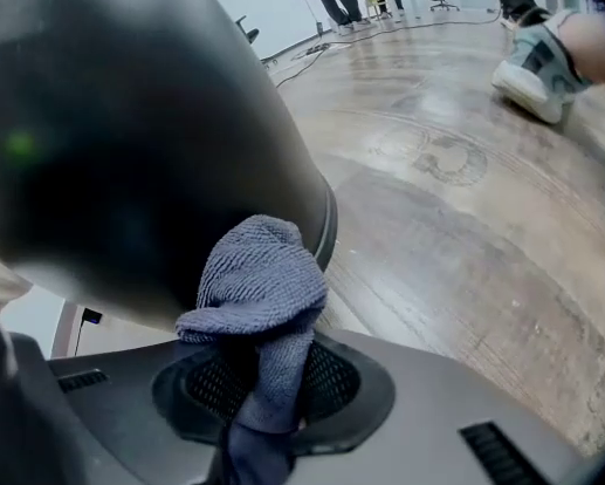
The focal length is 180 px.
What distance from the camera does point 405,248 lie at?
11.1cm

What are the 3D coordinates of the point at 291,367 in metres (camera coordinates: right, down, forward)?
(-0.004, 0.061, 0.076)

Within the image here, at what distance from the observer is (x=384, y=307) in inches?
3.95

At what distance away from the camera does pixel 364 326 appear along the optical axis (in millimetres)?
100

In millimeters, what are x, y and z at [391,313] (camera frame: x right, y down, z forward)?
(53, 41, 97)

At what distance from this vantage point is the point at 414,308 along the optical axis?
0.304 ft

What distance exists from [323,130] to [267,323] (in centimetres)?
25.2

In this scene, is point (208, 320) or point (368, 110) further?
point (368, 110)

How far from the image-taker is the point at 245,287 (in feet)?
0.231

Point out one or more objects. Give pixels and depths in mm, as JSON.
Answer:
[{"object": "blue-grey cloth", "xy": [261, 280], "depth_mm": 71}]

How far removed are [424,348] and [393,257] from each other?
0.187ft

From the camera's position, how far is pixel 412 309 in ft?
0.305

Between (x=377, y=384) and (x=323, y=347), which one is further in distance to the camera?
(x=323, y=347)

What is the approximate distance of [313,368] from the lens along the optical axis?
0.080 meters

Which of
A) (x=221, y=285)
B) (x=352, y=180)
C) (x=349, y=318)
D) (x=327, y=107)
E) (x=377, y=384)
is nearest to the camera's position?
(x=377, y=384)

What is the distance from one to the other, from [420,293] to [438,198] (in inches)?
2.83

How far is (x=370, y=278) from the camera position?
4.42 inches

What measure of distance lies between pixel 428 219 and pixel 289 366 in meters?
0.125
